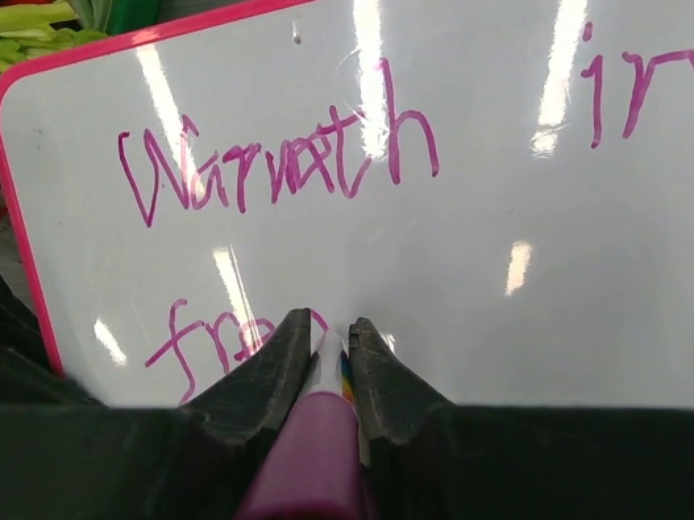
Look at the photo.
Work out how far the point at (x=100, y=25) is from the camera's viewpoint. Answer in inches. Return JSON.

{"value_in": 16.2}

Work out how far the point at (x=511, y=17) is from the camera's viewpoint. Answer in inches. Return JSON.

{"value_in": 6.8}

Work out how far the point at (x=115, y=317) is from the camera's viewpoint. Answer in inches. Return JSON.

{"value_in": 8.8}

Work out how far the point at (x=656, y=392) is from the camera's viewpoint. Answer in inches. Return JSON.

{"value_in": 7.2}

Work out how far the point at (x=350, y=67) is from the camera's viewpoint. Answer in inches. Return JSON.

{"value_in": 7.3}

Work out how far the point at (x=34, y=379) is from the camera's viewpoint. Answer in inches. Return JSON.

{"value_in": 8.4}

